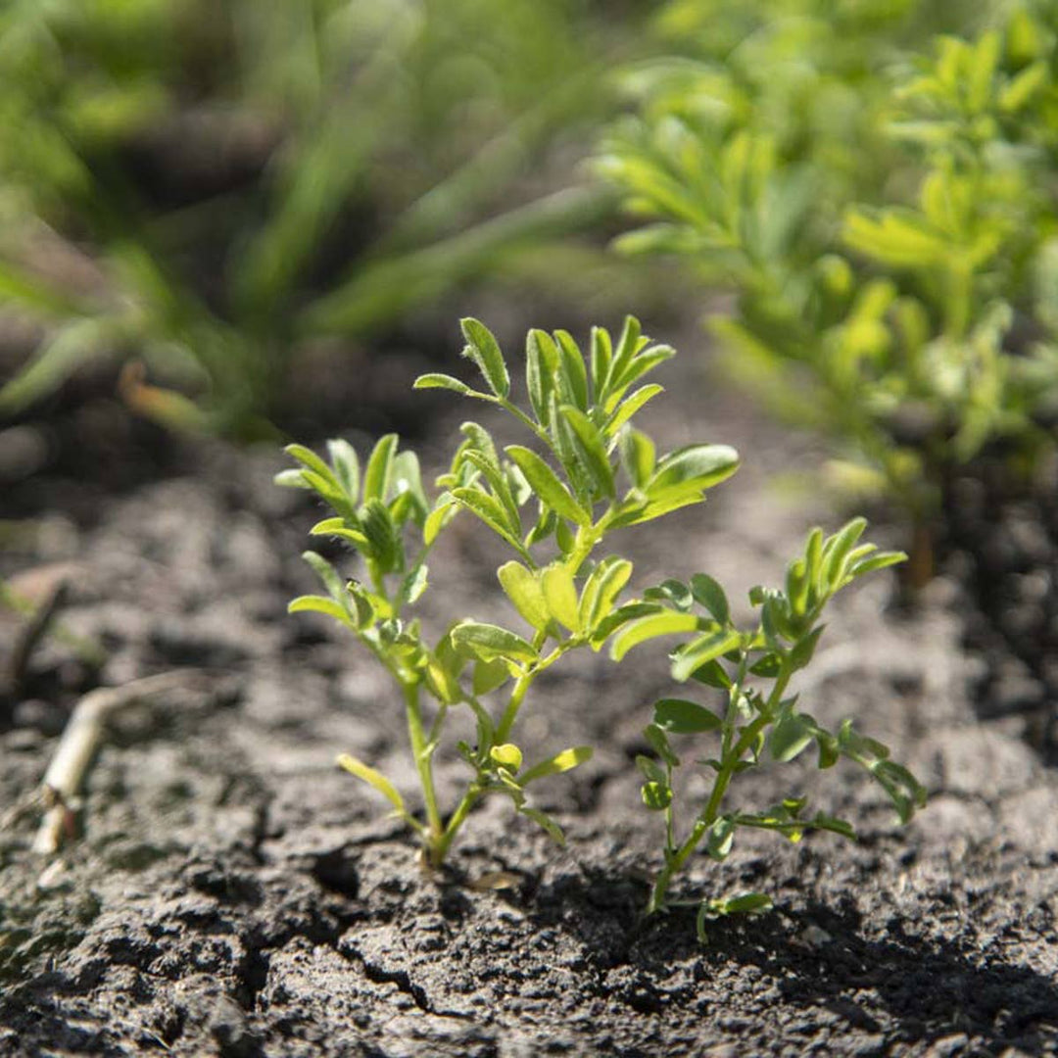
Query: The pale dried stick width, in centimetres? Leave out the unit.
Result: 0.8
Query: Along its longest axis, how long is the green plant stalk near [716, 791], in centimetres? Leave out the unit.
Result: 5.1
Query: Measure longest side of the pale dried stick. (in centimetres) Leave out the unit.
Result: 4.7
